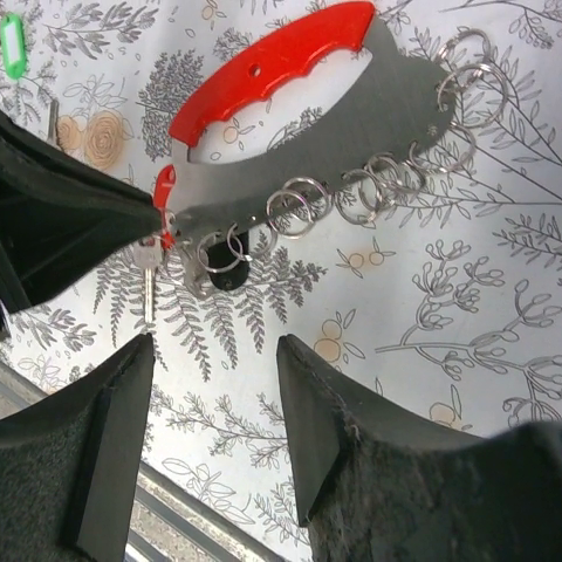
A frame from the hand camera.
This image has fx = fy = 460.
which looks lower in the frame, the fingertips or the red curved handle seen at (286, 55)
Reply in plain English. In the frame, the fingertips appear lower than the red curved handle seen at (286, 55).
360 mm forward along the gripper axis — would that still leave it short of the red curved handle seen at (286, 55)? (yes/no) No.
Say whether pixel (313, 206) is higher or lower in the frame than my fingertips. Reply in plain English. In the frame, pixel (313, 206) appears higher than the fingertips.
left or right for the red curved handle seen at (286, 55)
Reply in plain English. To reach the red curved handle seen at (286, 55), the hand has to go right.
